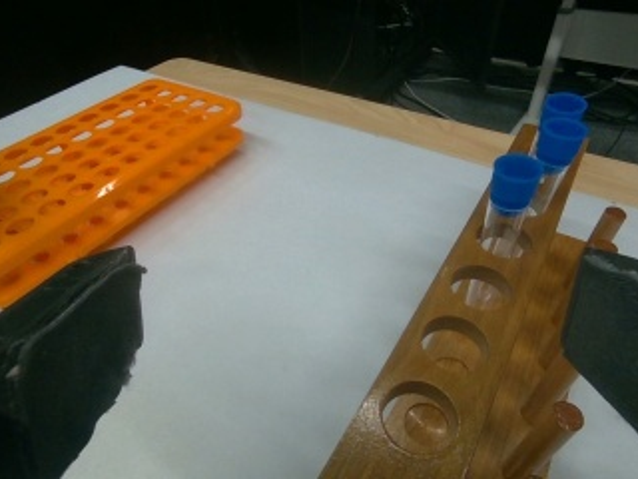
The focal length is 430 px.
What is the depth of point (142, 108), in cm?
38.3
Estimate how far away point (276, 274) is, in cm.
29.4
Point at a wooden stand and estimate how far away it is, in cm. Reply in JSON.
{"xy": [463, 416], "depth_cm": 13.1}
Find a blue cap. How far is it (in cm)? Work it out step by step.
Position in the image: (517, 174)
Edges: (516, 154), (516, 212)
Apparent size = 212 − 154 = 58 px
True size ≈ 2.1 cm
Distance from the camera = focal length × true size ÷ apparent size = 430 × 2.1 ÷ 58 = 15.6 cm
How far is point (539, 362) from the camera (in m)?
0.218
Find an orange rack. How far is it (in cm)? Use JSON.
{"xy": [58, 190], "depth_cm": 30.0}
